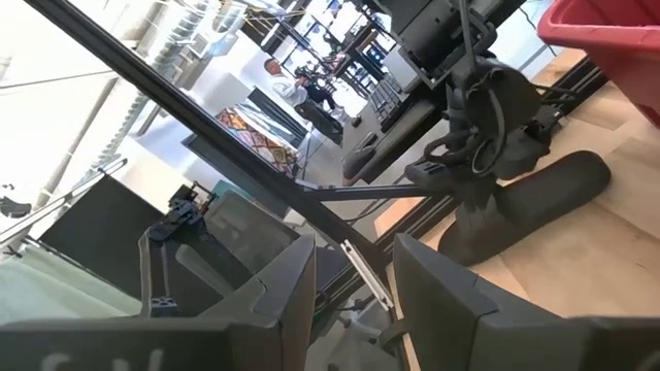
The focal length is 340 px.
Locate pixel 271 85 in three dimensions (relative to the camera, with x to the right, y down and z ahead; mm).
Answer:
(-824, -1555, 5029)

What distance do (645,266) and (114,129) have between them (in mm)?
5153

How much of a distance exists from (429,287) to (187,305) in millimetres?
2227

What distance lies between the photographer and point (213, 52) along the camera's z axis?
16.039 feet

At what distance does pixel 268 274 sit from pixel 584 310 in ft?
1.364

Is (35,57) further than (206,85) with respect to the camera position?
No

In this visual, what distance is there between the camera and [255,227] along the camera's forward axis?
1.755 meters

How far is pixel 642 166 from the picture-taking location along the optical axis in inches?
15.74

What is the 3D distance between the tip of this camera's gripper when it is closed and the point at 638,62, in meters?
0.352

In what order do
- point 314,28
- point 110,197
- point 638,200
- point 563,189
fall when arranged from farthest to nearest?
point 314,28 > point 110,197 > point 563,189 > point 638,200

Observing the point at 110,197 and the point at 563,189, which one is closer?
the point at 563,189

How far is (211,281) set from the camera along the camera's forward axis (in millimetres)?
1617

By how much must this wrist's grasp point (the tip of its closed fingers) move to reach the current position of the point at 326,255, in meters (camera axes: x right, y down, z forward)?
(-0.010, 0.313, 1.536)

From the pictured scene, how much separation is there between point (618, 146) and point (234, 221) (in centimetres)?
156.5

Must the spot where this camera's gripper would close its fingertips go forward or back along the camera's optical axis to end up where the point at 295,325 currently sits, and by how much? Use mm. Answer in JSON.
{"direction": "back", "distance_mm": 42}

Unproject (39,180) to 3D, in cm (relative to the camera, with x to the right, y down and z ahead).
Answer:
(-353.4, -8.7, 406.5)

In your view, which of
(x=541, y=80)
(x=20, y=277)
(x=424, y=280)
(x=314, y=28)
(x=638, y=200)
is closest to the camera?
(x=424, y=280)

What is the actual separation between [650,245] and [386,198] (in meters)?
0.362

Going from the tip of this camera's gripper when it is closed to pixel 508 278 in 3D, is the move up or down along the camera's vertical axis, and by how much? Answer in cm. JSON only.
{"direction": "down", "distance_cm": 10.4}

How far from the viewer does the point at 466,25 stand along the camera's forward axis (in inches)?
12.76

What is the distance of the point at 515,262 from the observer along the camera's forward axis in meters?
0.456

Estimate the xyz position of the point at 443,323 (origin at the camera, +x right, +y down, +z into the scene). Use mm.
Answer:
(25, 29, 71)

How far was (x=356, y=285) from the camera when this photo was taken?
0.713 metres

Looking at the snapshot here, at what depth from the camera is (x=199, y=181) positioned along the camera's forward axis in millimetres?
4896

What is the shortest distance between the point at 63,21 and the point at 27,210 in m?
4.635

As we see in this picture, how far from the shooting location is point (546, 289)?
39.8cm

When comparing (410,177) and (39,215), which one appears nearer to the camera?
(410,177)
